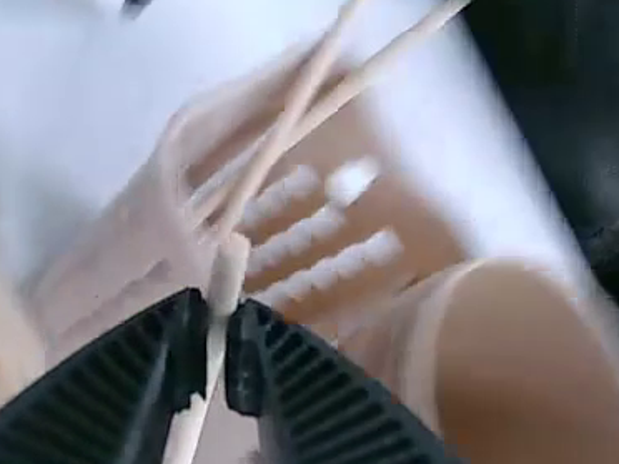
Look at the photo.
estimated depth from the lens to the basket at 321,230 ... 25.9 cm
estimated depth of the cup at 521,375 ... 21.3 cm
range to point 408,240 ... 24.0 cm
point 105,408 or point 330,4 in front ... Point 105,408
